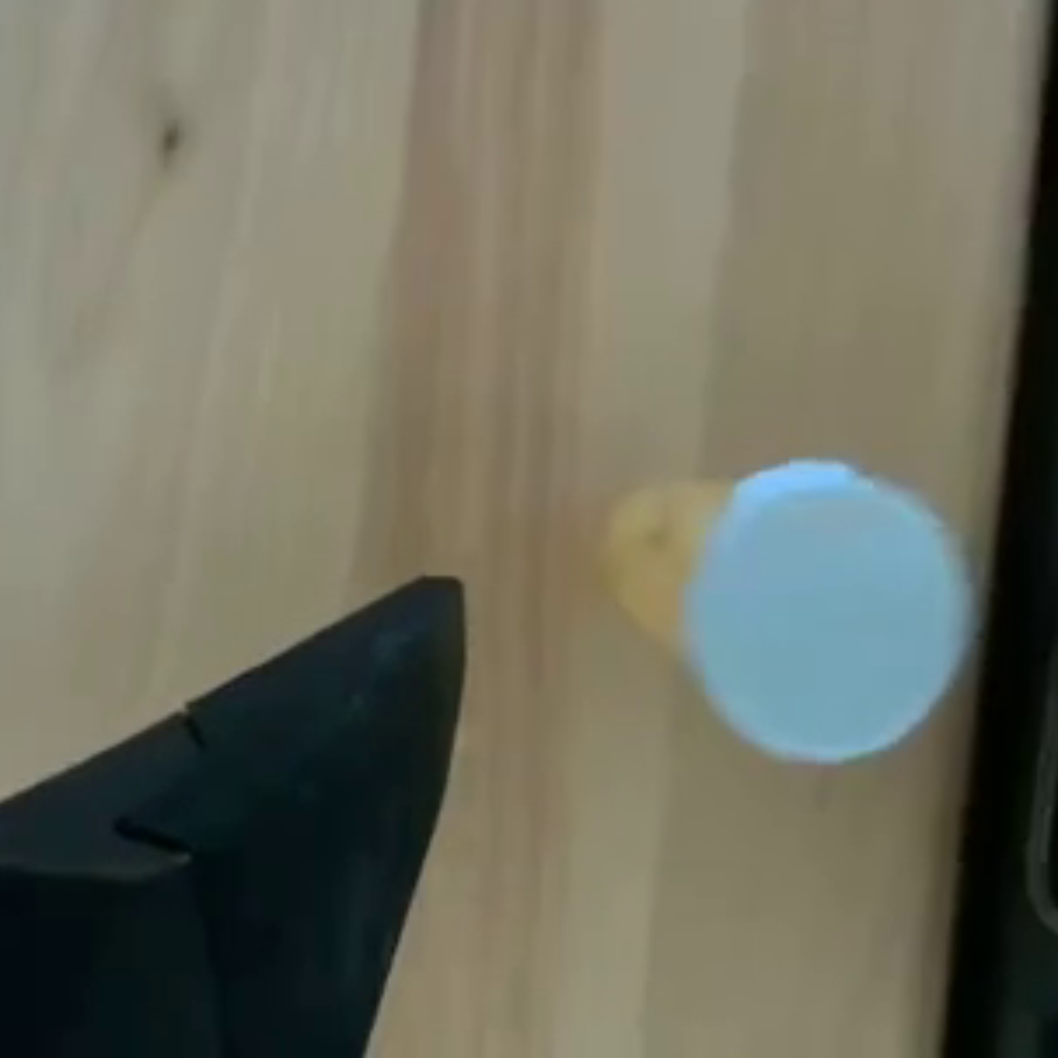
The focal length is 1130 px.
Width-wise, the white cap near (832, 602) comes in at 1.1 in.
The depth of the white cap near (832, 602) is 4.3 in.
